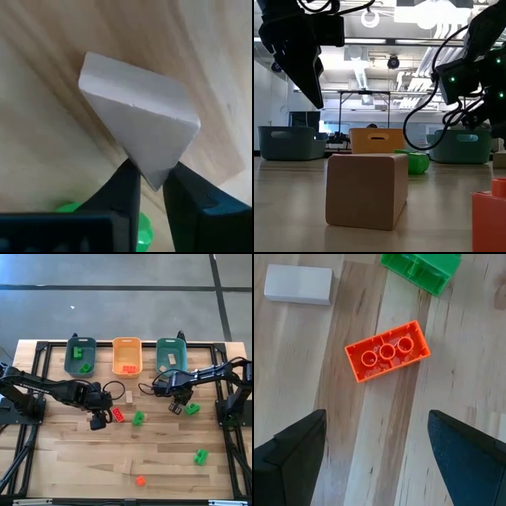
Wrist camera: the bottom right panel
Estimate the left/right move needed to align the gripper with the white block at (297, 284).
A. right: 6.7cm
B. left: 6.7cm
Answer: B
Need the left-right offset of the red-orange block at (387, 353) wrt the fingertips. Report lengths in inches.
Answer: right: 0.5in
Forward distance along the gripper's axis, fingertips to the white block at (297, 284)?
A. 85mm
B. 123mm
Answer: B
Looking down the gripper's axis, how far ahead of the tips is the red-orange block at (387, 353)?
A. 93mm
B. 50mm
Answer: A
